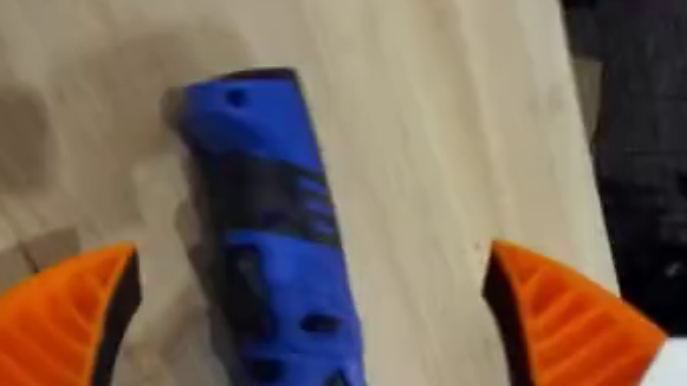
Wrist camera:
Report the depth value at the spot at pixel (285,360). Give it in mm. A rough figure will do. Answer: 251 mm
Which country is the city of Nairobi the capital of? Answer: Nairobi is the capital of Kenya.
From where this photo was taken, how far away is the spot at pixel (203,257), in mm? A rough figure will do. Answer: 264 mm
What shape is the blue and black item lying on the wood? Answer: It is long and roughly rectangular, like a thick handle.
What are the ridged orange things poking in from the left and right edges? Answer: The gripper's fingers
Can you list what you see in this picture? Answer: There is a blue and black handheld object on a pale wooden surface, two orange and black gripper fingers, and a dark area off to the right.
